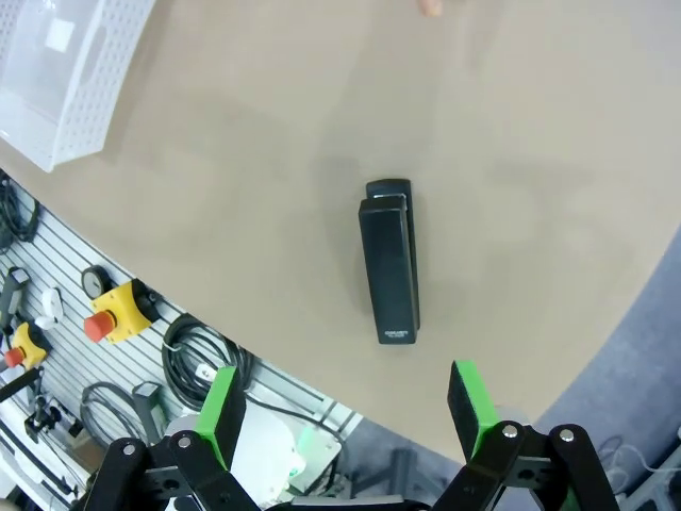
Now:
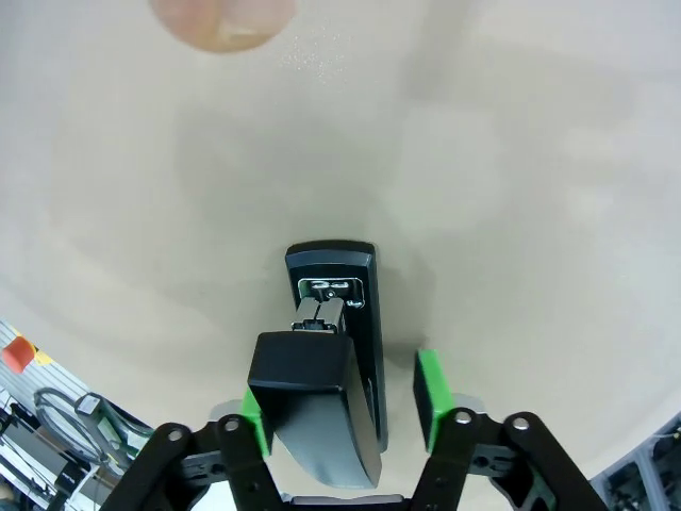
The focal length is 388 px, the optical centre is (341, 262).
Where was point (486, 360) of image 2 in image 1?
[472, 253]
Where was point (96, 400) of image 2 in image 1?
[154, 386]
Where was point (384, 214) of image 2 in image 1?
[412, 166]
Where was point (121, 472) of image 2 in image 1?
hidden
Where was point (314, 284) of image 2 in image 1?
[378, 200]
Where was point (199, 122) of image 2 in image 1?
[323, 122]
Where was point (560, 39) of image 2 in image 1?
[487, 81]
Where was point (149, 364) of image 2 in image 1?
[258, 280]
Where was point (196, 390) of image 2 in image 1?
[290, 297]
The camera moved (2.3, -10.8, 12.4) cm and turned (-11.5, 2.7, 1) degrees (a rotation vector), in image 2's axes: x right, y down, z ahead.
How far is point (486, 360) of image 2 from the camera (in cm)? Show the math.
In image 1: (472, 253)
Lens distortion: too large to triangulate
Depth ≈ 15.6 cm
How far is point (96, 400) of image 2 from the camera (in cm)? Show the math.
In image 1: (154, 386)
Lens distortion: too large to triangulate
Depth ≈ 46.5 cm
